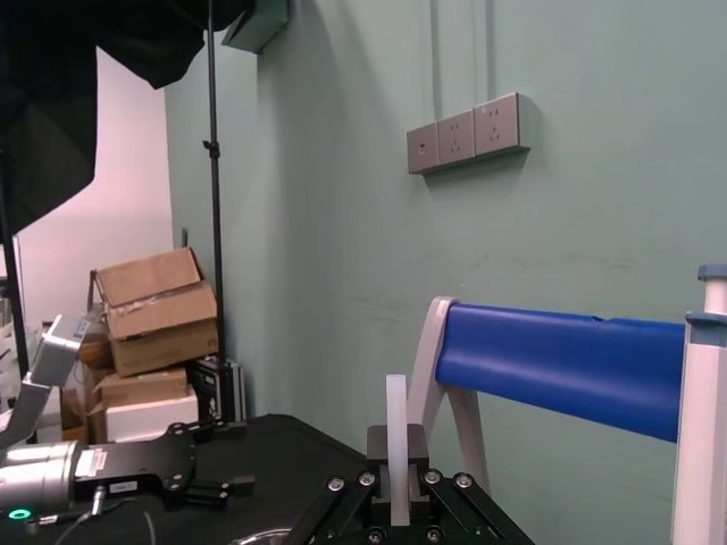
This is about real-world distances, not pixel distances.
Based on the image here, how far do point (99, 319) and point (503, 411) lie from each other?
1.812 metres

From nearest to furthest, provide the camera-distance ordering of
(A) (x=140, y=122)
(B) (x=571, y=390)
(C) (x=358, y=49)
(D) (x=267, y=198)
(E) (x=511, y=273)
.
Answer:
(B) (x=571, y=390) < (E) (x=511, y=273) < (C) (x=358, y=49) < (D) (x=267, y=198) < (A) (x=140, y=122)

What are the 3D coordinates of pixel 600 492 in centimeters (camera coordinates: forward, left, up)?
(68.3, -35.8, -32.8)

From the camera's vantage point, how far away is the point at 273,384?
62.71 inches

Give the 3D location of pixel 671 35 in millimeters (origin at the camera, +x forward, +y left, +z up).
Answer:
(571, -391, 315)

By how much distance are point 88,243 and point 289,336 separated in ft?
4.921

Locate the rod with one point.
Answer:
(397, 436)

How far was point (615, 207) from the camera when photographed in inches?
25.25

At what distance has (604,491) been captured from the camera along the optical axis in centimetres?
67.8

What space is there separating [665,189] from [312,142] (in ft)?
3.004

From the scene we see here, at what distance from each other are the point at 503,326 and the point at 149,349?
169.2 cm

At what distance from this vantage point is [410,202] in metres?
0.972

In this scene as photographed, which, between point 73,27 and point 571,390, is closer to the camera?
point 571,390

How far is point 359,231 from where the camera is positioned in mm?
1127

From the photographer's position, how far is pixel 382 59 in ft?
3.324

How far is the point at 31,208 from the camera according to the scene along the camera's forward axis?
3.496 ft

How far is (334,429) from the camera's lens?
4.230 ft

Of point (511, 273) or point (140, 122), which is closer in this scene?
point (511, 273)
